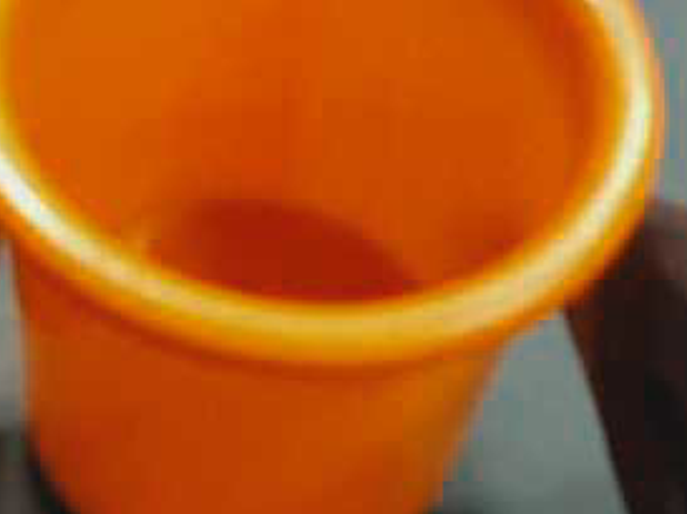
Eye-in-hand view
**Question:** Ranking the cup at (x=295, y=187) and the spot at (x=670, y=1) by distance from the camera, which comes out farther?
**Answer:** The spot at (x=670, y=1) is farther.

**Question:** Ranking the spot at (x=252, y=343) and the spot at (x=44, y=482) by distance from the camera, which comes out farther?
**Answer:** The spot at (x=44, y=482) is farther.

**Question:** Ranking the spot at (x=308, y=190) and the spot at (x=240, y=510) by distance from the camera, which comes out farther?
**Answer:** The spot at (x=308, y=190) is farther.

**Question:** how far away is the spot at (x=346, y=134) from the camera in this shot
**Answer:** Roughly 175 millimeters from the viewpoint.

